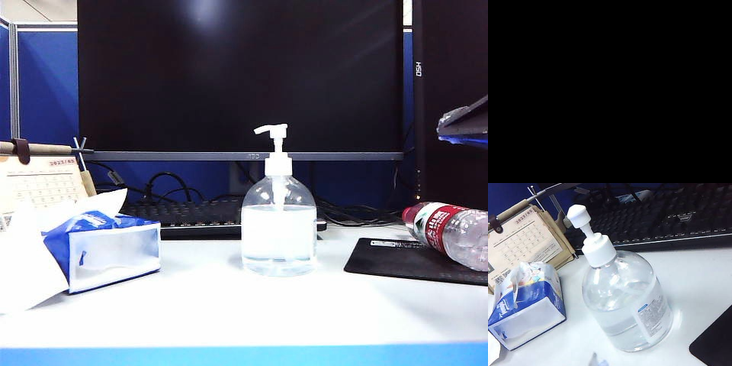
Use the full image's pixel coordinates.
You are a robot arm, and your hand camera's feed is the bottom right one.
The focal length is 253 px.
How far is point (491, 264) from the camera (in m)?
0.510
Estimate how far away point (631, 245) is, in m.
0.455
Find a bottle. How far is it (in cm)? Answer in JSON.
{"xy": [627, 304], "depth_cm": 24.8}
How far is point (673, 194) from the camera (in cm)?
47.8
